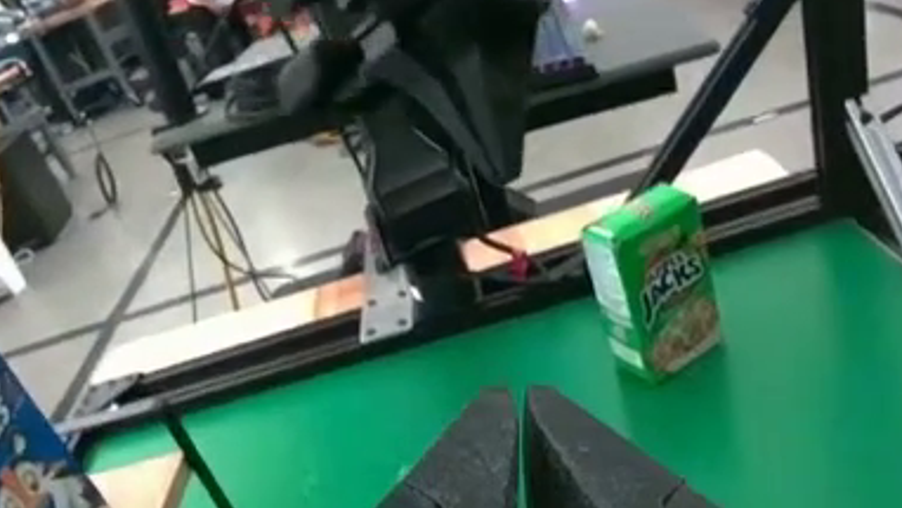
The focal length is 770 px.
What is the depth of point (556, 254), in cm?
72.0
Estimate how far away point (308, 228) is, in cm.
321.7
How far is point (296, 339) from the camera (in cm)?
74.2
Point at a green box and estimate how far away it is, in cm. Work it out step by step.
Location: (643, 242)
Edges: (632, 200), (680, 366)
Apparent size = √((680 − 632)² + (366 − 200)²) = 173 px
Real size ≈ 12.8 cm
Depth = focal length × real size ÷ apparent size = 770 × 12.8 ÷ 173 = 57.0 cm
